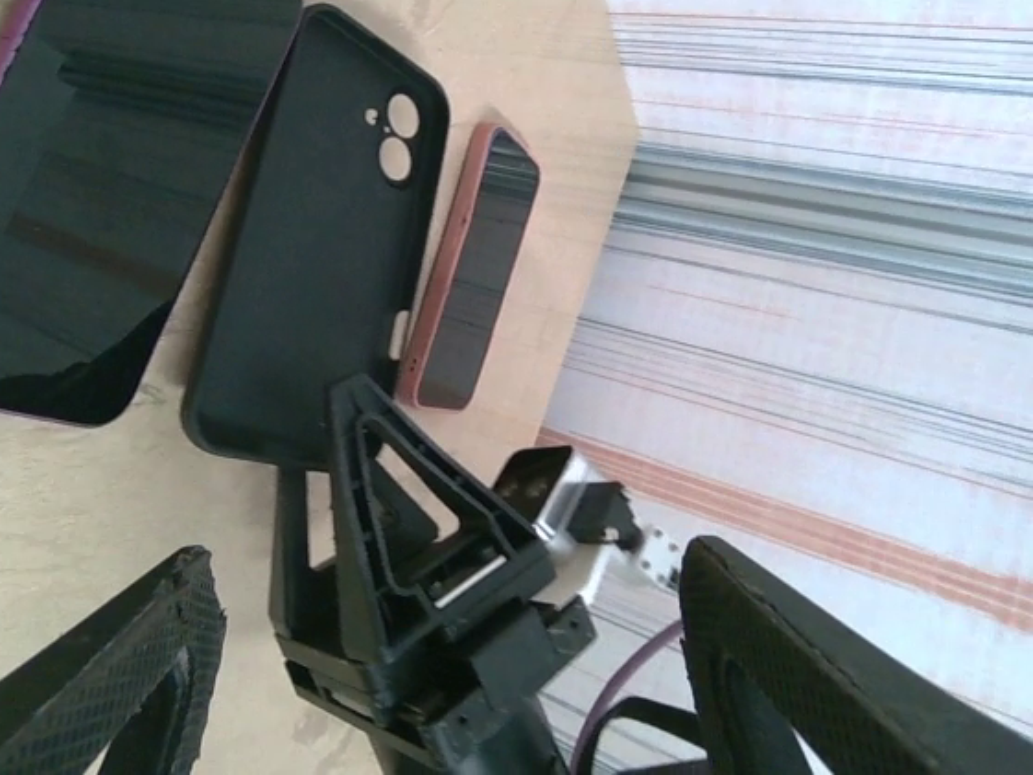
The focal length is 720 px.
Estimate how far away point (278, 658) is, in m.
0.324
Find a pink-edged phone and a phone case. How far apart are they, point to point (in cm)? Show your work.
Pink-edged phone: at (450, 341), depth ~ 37.3 cm
Phone case: at (323, 260), depth ~ 25.3 cm
Gap in the image plane ~ 5.6 cm
Depth gap = 37.3 - 25.3 = 12.0 cm
Total distance = sqrt(gap in the image plane**2 + depth gap**2) = sqrt(5.6**2 + 12.0**2) = 13.2 cm
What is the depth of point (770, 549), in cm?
55.2
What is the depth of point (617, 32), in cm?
49.8
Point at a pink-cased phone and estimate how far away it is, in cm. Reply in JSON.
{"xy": [487, 131], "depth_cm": 35.7}
